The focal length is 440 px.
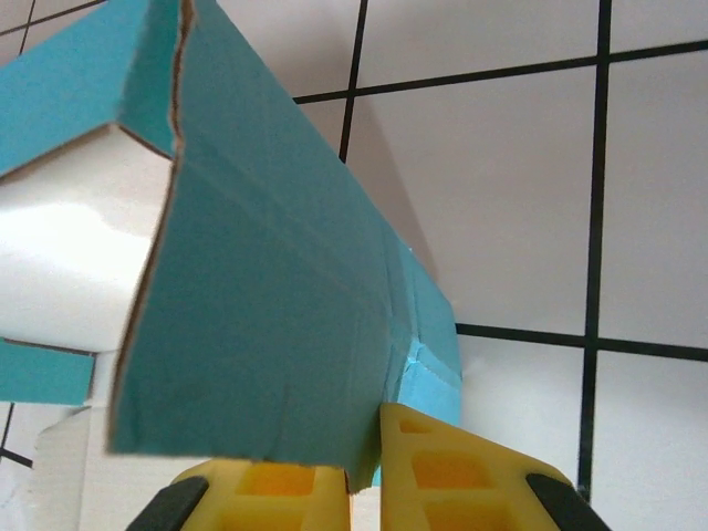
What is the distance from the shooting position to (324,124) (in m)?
0.200

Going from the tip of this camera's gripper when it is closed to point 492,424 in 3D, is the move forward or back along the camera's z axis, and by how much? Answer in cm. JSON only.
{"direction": "forward", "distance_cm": 5.3}

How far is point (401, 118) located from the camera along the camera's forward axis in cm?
18.4

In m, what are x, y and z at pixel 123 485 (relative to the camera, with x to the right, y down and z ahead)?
(-0.109, 0.102, 0.205)

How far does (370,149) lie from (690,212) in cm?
11.6

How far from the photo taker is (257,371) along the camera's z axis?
5.1cm

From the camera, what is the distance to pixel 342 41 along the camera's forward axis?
0.205m

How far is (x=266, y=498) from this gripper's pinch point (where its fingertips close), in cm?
3.7

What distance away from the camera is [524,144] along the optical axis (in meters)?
0.160

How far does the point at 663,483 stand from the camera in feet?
0.406

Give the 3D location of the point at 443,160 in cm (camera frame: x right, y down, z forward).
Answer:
(3.5, -4.3, 17.2)

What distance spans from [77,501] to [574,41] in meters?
0.301

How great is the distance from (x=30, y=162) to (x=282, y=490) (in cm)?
5.9

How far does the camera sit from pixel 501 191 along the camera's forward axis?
16.0 centimetres

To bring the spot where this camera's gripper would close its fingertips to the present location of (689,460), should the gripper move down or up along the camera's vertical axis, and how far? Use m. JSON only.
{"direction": "down", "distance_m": 0.019}

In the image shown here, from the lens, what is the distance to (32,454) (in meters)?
0.240

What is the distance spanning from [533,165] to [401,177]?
50 mm

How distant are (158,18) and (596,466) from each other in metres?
0.154

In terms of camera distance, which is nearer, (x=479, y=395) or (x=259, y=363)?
(x=259, y=363)

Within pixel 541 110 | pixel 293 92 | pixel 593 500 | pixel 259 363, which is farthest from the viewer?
pixel 293 92

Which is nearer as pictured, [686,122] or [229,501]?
[229,501]

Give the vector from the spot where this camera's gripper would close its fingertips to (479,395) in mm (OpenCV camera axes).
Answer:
(41, 9, 56)

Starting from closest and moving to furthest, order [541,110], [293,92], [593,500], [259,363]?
[259,363], [593,500], [541,110], [293,92]

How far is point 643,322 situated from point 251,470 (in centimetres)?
12.5

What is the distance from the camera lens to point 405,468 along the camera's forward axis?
0.066 m

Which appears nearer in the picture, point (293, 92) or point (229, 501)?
point (229, 501)

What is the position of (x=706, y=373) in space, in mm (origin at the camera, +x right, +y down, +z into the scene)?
(102, 30, 125)
